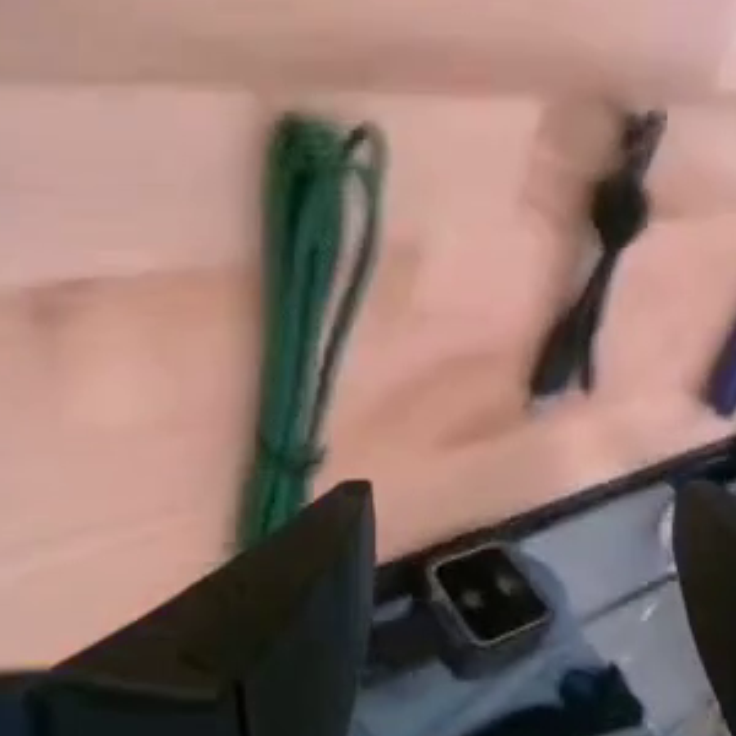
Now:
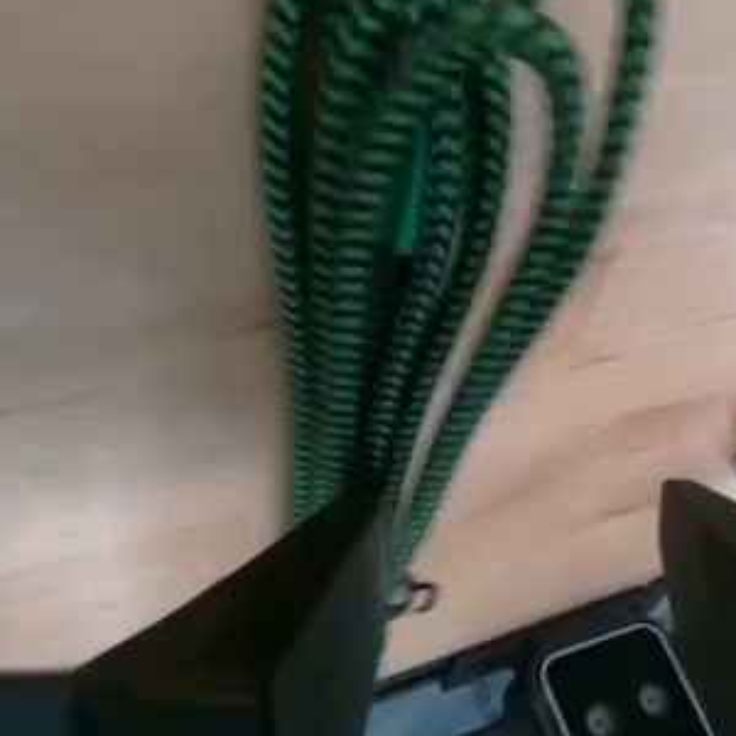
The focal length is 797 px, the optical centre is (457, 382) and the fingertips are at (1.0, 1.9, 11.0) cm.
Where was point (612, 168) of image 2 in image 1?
[375, 223]
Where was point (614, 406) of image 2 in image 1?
[434, 351]
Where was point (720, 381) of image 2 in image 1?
[498, 337]
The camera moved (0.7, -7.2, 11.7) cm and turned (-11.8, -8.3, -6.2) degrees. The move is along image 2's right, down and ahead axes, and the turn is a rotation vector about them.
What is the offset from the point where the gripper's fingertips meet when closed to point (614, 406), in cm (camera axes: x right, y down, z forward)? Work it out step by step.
Match in image 1: (434, 351)
Lens distortion: small
With the camera's turn undone = (434, 351) rotated by (11.8, 8.3, 6.2) degrees = (564, 186)
Disparity in y = 186 - 406 = -220 px
Pixels from centre = 186 - 382 = -196 px
Depth = (focal length · move down - pixels from centre · move ahead) / disparity = (797 · (-7.2) - (-196) · 11.7) / (-220) = (-5738.4 - (-2293.2)) / (-220) = -3445.2 / (-220) = 15.7 cm
Right of the camera = (x - centre x) · depth / focal length = (614 - 457) · 15.7 / 797 = 3.1 cm
Down from the camera = (y - centre y) · depth / focal length = (406 - 382) · 15.7 / 797 = 0.5 cm
From the fingertips = (right, down, depth) - fingertips = (3.1, 0.5, 15.7) - (1.0, 1.9, 11.0) = (2.1, -1.4, 4.7) cm
Between the fingers? no
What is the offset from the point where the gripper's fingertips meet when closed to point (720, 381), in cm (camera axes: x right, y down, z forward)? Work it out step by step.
Match in image 1: (498, 337)
Lens distortion: small
With the camera's turn undone = (498, 337) rotated by (11.8, 8.3, 6.2) degrees = (633, 177)
Disparity in y = 177 - 381 = -204 px
Pixels from centre = 177 - 382 = -205 px
Depth = (focal length · move down - pixels from centre · move ahead) / disparity = (797 · (-7.2) - (-205) · 11.7) / (-204) = (-5738.4 - (-2398.5)) / (-204) = -3339.9 / (-204) = 16.4 cm
Right of the camera = (x - centre x) · depth / focal length = (720 - 457) · 16.4 / 797 = 5.4 cm
Down from the camera = (y - centre y) · depth / focal length = (381 - 382) · 16.4 / 797 = 0.0 cm
From the fingertips = (right, down, depth) - fingertips = (5.4, 0.0, 16.4) - (1.0, 1.9, 11.0) = (4.4, -1.9, 5.4) cm
Between the fingers? no
